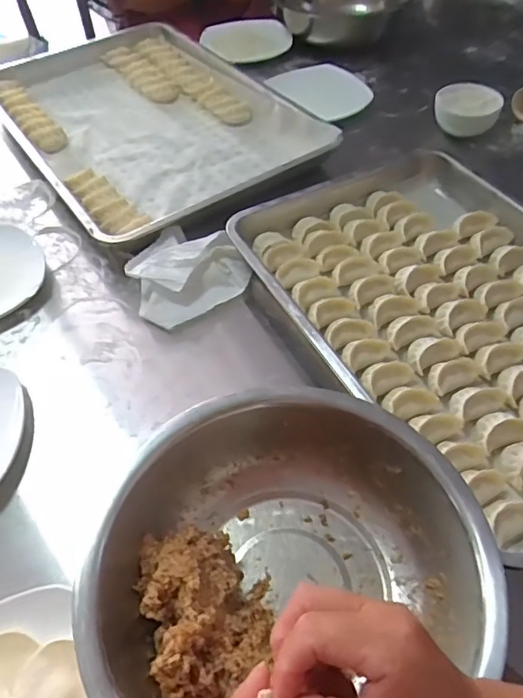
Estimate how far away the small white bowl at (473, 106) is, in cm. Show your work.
Endpoints: (434, 105), (503, 105)
True span ≈ 10.8 cm
Span in pixels = 503 − 434 = 69 px
Focal length ≈ 530 px
Distance from the camera = focal length × true span ÷ span in pixels = 530 × 10.8 ÷ 69 = 83.0 cm
